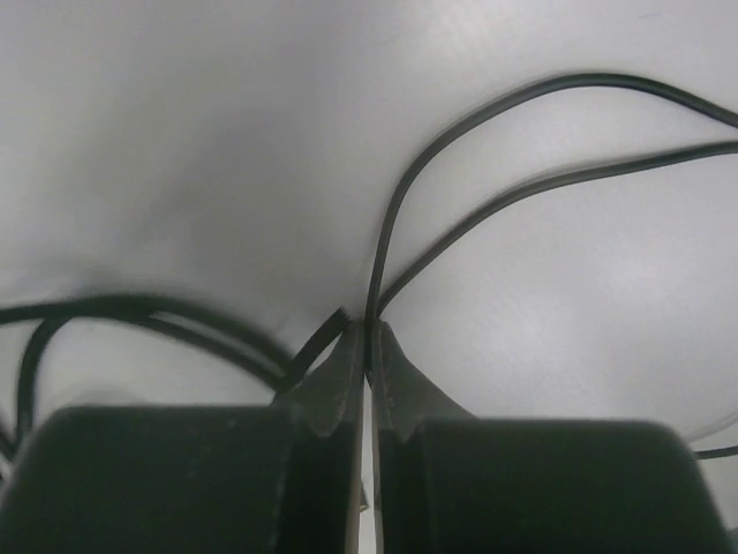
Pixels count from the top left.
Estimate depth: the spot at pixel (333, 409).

7.8 centimeters

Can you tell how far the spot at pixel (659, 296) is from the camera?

14.8 centimeters

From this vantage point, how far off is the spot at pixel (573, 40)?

11.0 centimeters

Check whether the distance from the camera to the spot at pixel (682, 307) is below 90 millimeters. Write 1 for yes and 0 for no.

0

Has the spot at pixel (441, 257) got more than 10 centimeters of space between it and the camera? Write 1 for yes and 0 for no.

1

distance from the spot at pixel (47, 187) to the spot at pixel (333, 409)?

11.1 centimeters

